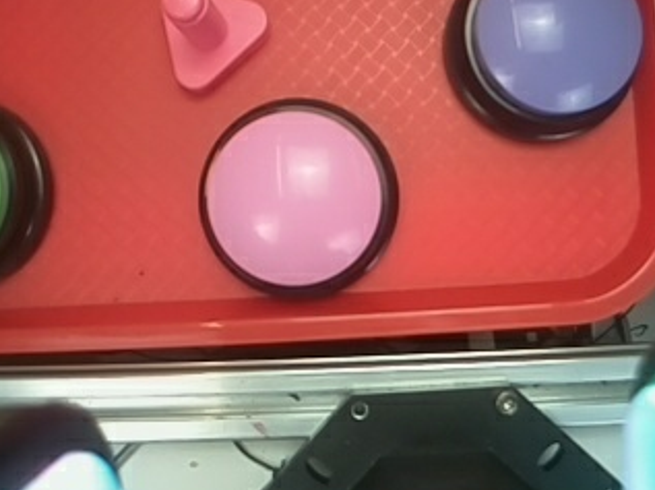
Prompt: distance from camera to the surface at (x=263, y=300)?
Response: Approx. 28.9 cm

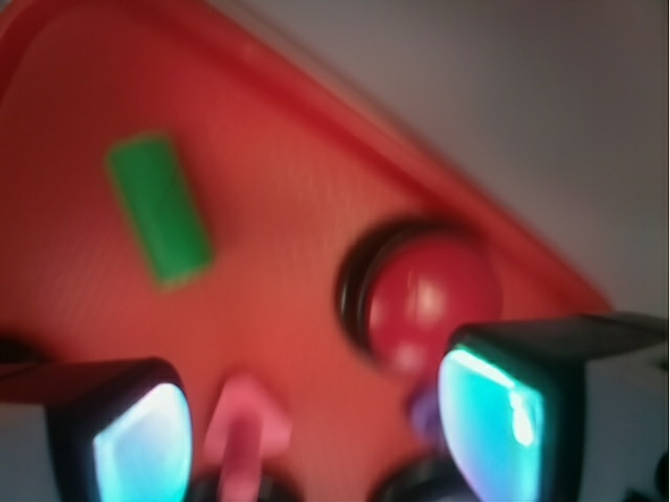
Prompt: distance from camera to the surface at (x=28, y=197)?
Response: Approx. 14.5 cm

